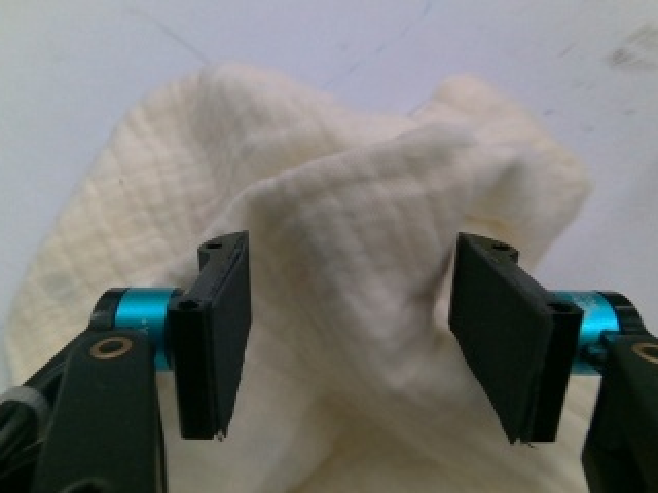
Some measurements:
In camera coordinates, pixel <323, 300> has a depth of 9.7 cm.
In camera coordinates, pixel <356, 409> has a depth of 10.6 cm.
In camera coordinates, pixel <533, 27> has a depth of 23.8 cm.
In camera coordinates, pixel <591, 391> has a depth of 13.0 cm.
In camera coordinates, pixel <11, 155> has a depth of 16.0 cm.
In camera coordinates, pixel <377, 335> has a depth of 9.6 cm.
